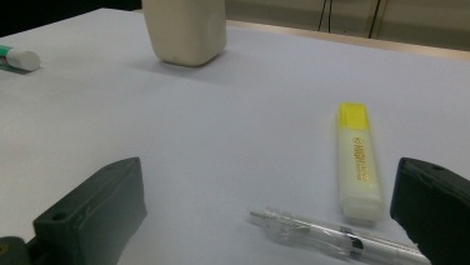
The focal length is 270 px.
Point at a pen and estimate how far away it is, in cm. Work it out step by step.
Location: (344, 243)
Edge pixels: (349, 257), (356, 232)
Span in the image = √((356 - 349)² + (257 - 232)²) = 26 px
Physical span ≈ 1.4 cm
Depth = focal length × physical span / span in the image = 270 × 1.4 / 26 = 14.5 cm
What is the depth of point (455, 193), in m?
0.068
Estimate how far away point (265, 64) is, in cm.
34.1
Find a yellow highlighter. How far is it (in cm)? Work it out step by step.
Location: (363, 203)
Edge pixels: (339, 165), (373, 158)
Span in the image = √((373 - 339)² + (165 - 158)²) = 35 px
Physical span ≈ 2.2 cm
Depth = focal length × physical span / span in the image = 270 × 2.2 / 35 = 17.0 cm
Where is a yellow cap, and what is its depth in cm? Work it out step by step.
Location: (354, 114)
Edge pixels: (339, 116), (366, 116)
Span in the image = 366 - 339 = 27 px
Physical span ≈ 2.1 cm
Depth = focal length × physical span / span in the image = 270 × 2.1 / 27 = 21.0 cm
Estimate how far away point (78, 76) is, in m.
0.335
